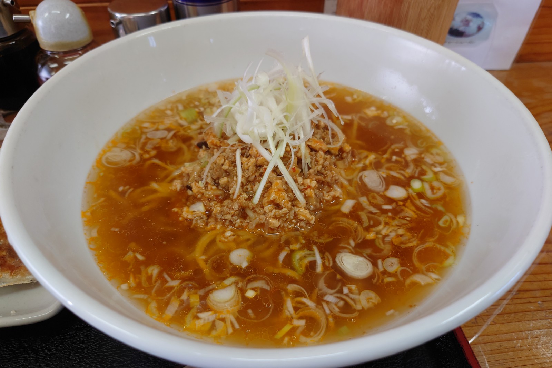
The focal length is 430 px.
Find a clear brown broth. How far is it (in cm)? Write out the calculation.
Pixel: (182, 241)
Edges: (88, 230), (466, 232)
Size in the image = √((466 − 88)² + (232 − 230)²) = 378 px
Physical size ≈ 15.9 cm
Distance from the camera = focal length × physical size / size in the image = 430 × 15.9 / 378 = 18.1 cm
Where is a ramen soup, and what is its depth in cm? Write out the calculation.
Pixel: (273, 211)
Edges: (82, 214), (463, 211)
Size in the image = √((463 − 82)² + (214 − 211)²) = 381 px
Physical size ≈ 16.8 cm
Distance from the camera = focal length × physical size / size in the image = 430 × 16.8 / 381 = 19.0 cm
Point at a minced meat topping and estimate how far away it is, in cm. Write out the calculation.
Pixel: (275, 191)
Edges: (173, 189), (350, 162)
Size in the image = √((350 − 173)² + (189 − 162)²) = 179 px
Physical size ≈ 8.1 cm
Distance from the camera = focal length × physical size / size in the image = 430 × 8.1 / 179 = 19.5 cm
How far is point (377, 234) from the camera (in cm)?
18.1
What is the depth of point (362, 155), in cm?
21.9
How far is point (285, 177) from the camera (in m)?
0.187
